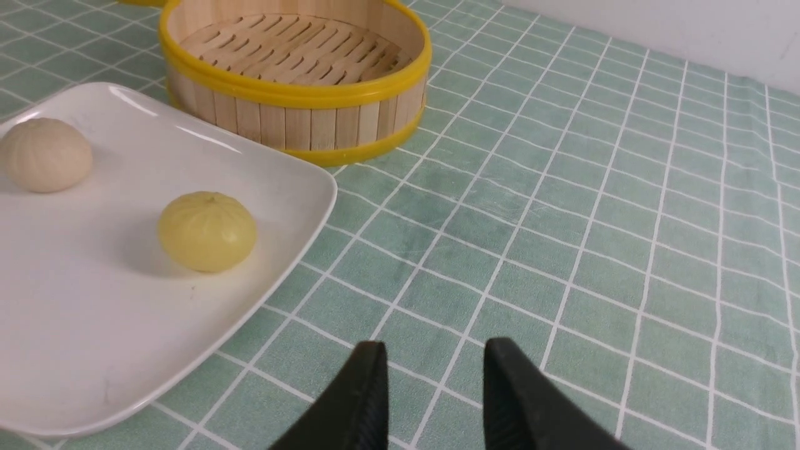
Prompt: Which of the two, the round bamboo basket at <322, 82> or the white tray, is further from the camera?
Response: The round bamboo basket

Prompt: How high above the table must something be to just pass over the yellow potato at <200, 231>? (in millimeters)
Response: 48 mm

